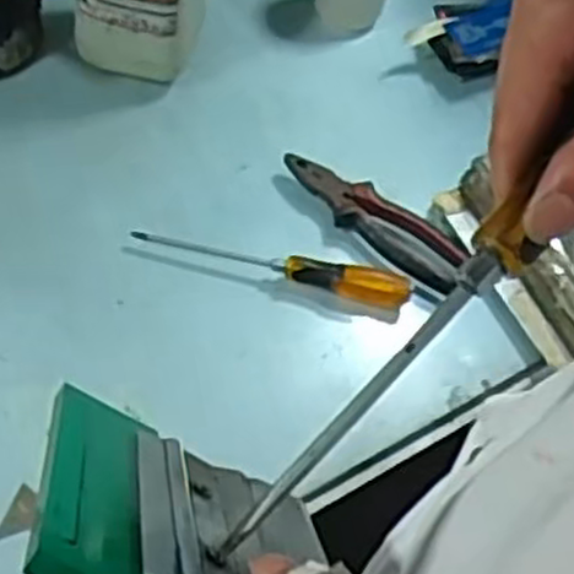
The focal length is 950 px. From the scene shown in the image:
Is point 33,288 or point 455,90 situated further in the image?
point 455,90

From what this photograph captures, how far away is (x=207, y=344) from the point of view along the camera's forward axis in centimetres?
79.8

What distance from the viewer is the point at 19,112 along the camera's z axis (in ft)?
2.994

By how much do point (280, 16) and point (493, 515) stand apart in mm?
775

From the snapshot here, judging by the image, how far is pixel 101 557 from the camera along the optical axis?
301 mm

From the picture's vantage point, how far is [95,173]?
0.877 m

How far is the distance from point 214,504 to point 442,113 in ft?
2.138

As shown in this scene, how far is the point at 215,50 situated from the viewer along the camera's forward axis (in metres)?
0.970

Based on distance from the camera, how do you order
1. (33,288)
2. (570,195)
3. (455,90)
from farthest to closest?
1. (455,90)
2. (33,288)
3. (570,195)

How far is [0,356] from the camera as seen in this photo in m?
0.762

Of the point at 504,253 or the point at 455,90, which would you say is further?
the point at 455,90

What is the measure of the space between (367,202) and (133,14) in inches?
10.79

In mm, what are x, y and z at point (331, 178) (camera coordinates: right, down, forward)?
(40, -101, 881)

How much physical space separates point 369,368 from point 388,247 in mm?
111

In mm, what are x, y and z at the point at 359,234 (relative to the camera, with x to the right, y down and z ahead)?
(64, -47, 854)

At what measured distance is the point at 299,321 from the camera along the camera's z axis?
817 mm

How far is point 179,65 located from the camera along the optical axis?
919mm

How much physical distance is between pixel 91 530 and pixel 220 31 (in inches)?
30.03

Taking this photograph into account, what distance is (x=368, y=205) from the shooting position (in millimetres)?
862

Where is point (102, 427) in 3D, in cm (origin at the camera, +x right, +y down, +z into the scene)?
(-7.9, 6.0, 40.1)

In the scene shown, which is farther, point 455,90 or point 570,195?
point 455,90

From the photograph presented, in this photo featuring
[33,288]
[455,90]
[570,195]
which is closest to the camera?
[570,195]

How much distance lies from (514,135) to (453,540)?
152 millimetres
